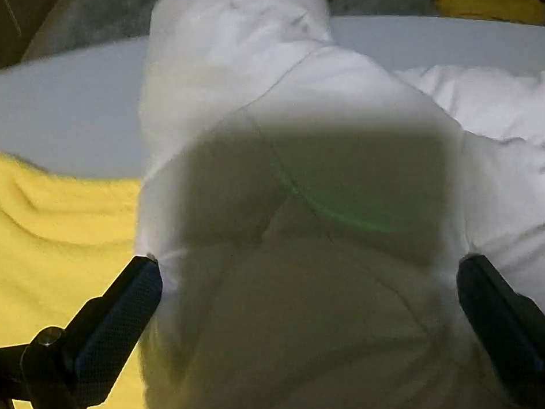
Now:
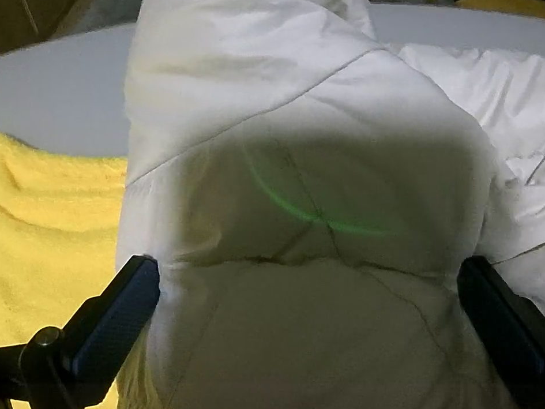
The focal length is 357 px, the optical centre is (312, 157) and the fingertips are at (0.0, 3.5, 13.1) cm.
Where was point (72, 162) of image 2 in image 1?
[82, 184]
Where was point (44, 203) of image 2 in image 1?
[61, 222]
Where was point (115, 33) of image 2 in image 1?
[114, 51]
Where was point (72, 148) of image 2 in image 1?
[81, 170]
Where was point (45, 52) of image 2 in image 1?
[43, 69]
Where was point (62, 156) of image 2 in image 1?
[72, 177]
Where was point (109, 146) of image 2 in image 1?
[113, 168]
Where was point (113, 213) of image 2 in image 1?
[126, 229]
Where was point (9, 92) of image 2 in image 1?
[10, 114]
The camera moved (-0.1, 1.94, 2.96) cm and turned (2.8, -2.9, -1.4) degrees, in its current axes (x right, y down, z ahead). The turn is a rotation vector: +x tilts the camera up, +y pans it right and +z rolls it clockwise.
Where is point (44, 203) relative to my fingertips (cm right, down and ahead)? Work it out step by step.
Match in image 1: (61, 222)
Lens distortion: too large to triangulate
Depth ≈ 14.9 cm
Right of the camera ≈ -14.2 cm
Down from the camera ≈ 2.5 cm
From the fingertips = (right, down, depth) - fingertips = (-14.2, 2.5, 14.9) - (0.0, 3.5, 13.1) = (-14.2, -1.0, 1.8) cm
Between the fingers? no
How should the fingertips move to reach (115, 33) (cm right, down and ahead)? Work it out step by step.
Match in image 1: (114, 51)
Lens distortion: too large to triangulate
Depth ≈ 24.3 cm
Right of the camera ≈ -15.8 cm
Down from the camera ≈ -10.0 cm
From the fingertips = (right, down, depth) - fingertips = (-15.8, -10.0, 24.3) - (0.0, 3.5, 13.1) = (-15.8, -13.5, 11.2) cm
Between the fingers? no
